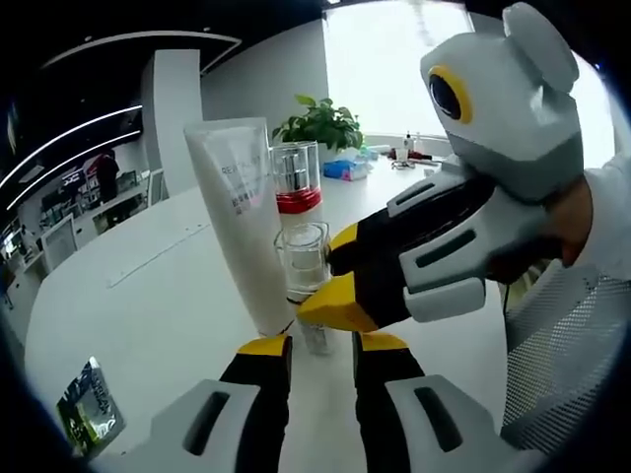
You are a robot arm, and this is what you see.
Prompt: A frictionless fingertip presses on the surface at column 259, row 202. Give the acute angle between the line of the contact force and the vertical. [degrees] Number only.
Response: 79

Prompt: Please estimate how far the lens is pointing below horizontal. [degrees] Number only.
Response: 29

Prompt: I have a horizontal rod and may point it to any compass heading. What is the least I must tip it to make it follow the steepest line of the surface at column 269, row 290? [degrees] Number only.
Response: 88

